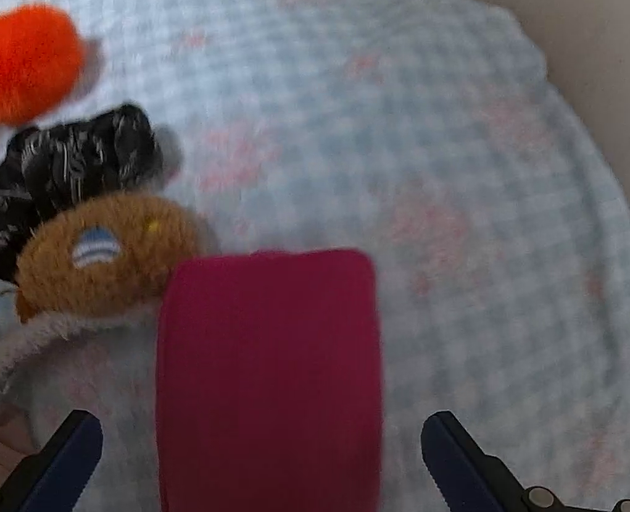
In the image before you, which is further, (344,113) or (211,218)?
(344,113)

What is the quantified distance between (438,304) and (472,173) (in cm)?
7.0

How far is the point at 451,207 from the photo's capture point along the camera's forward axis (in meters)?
0.166

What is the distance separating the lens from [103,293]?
10.8 cm

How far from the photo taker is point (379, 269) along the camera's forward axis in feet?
0.499

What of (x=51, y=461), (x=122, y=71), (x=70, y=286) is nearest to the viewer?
(x=51, y=461)

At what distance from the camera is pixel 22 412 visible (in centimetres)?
11.7

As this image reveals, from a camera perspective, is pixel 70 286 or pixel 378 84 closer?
pixel 70 286

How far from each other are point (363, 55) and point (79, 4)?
20.8 centimetres

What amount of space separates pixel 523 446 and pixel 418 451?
5.5 cm

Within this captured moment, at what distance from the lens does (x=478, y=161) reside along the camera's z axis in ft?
0.576

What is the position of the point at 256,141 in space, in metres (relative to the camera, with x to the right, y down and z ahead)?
(-0.025, -0.052, 0.165)

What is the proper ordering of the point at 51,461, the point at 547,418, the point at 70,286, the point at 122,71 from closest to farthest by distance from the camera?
the point at 51,461, the point at 70,286, the point at 547,418, the point at 122,71

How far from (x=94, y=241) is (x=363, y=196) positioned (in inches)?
4.27

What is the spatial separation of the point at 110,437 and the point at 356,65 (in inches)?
8.44

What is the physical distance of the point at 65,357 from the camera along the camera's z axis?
128 mm

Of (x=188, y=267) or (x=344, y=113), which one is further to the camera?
(x=344, y=113)

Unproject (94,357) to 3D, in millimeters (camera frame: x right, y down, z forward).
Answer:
(-89, 40, 130)

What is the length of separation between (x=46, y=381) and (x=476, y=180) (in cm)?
21.8

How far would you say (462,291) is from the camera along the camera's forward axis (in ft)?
0.505

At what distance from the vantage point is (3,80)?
0.407 ft

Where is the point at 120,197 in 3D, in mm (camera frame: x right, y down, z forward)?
(-69, -23, 123)

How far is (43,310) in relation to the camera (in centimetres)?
10.9
